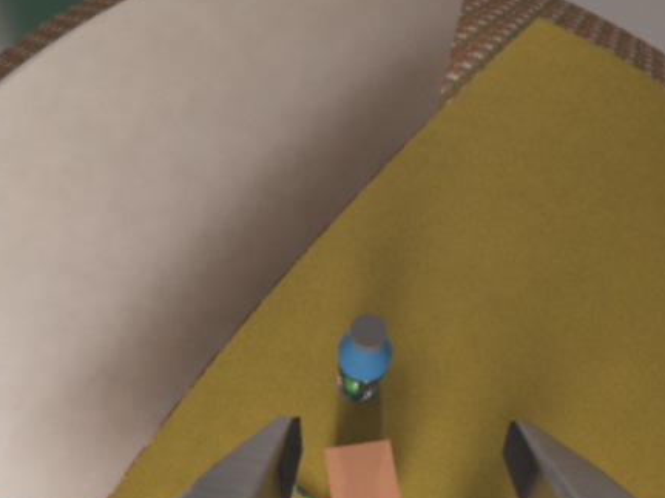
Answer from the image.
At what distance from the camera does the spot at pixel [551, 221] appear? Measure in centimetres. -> 59.3
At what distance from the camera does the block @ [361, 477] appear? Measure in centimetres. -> 33.8
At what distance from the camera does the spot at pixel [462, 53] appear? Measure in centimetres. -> 209.8
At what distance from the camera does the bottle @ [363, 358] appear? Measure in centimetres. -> 33.2
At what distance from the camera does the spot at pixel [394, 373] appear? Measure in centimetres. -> 46.0
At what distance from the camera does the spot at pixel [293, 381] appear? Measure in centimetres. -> 45.7
